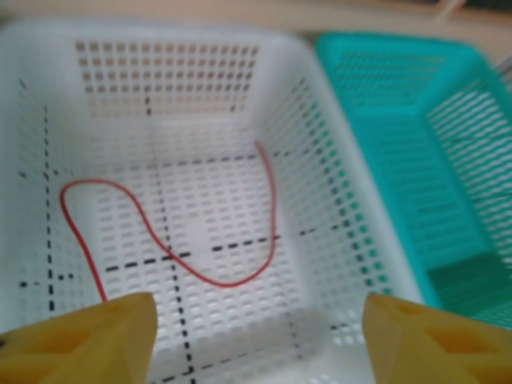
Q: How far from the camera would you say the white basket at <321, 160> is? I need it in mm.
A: 300
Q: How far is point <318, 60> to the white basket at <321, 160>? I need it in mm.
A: 101
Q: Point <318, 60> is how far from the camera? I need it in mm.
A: 313
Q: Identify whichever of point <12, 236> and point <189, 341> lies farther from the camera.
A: point <189, 341>
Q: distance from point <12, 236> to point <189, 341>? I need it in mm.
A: 158
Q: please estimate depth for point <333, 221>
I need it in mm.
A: 288
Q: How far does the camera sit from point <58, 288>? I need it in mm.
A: 219
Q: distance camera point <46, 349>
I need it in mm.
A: 67
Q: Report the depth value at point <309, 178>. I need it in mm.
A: 312
